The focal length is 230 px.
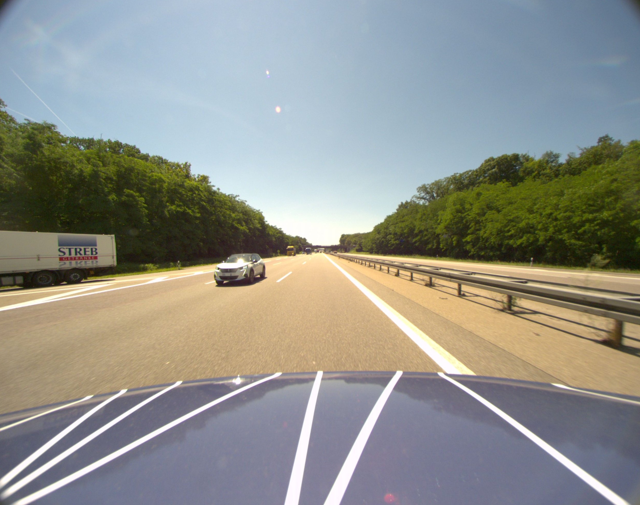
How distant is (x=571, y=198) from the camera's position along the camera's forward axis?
28658 millimetres

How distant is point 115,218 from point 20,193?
8.22 m

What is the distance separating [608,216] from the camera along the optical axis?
23916mm

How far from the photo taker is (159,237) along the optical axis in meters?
33.4

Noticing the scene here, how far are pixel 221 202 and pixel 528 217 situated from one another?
52.2 meters

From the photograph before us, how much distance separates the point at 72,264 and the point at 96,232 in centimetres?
1350

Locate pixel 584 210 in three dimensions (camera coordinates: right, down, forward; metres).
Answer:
(32.61, -5.13, 28.93)

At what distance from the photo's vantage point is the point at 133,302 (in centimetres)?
847

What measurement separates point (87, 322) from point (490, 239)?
48636mm

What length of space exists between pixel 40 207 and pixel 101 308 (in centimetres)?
2642

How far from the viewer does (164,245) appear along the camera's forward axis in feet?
114

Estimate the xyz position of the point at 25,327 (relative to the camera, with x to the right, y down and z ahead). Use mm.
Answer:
(-7363, 1883, 5854)

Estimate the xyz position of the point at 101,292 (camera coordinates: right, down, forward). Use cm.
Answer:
(-1038, 192, 1113)

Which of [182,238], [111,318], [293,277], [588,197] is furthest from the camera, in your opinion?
[182,238]

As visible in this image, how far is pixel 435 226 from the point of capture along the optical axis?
173 ft

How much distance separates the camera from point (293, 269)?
68.7 feet

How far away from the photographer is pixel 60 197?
25.4 metres

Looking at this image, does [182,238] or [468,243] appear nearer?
[182,238]

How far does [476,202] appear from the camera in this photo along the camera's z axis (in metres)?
45.3

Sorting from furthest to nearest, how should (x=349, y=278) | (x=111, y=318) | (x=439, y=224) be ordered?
(x=439, y=224), (x=349, y=278), (x=111, y=318)

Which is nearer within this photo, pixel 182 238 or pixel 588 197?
pixel 588 197

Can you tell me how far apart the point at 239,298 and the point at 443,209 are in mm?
58427

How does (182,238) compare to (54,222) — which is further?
(182,238)
